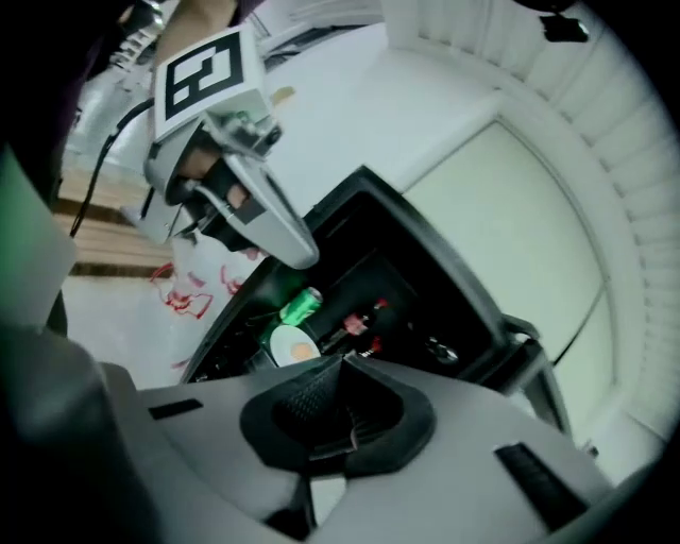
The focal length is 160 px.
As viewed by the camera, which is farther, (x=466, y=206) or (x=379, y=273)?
(x=466, y=206)

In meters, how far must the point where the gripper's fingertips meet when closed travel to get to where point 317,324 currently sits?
0.445

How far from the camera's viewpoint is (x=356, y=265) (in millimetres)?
524

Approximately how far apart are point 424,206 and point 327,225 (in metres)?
0.811

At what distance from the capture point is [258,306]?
13.20 inches

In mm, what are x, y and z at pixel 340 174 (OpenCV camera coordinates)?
(-11, -506, 746)

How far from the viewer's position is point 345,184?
9.50 inches

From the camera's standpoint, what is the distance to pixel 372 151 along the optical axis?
722 mm

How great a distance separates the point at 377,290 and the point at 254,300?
343 mm

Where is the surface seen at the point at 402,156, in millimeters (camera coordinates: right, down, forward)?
(304, -602, 693)

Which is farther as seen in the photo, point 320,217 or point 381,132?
point 381,132

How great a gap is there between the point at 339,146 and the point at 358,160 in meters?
0.155

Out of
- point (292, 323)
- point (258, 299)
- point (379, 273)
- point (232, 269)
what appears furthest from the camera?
point (232, 269)

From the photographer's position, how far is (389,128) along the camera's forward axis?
0.710 metres

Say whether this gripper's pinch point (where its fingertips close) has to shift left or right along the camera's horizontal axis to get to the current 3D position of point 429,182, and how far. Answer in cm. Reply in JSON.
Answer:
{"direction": "right", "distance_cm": 52.7}

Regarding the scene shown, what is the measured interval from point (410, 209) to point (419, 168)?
804 millimetres

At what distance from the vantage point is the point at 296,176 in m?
0.791

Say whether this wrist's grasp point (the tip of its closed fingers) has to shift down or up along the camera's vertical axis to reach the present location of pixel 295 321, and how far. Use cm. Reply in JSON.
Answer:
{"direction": "down", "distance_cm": 7.6}

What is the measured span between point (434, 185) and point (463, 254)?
17.37 inches

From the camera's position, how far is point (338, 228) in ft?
0.969

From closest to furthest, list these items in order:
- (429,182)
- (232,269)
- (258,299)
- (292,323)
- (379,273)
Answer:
(258,299), (292,323), (379,273), (232,269), (429,182)

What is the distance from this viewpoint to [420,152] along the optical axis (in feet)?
2.184

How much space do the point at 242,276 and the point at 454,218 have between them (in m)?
1.160

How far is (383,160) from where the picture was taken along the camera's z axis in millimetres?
716

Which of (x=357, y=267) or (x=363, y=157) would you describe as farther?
(x=363, y=157)

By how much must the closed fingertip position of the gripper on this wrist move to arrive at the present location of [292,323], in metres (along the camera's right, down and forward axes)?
(-0.130, 0.083, 0.314)

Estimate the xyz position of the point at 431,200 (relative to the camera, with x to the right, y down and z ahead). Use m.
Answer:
(0.517, -0.428, 0.819)
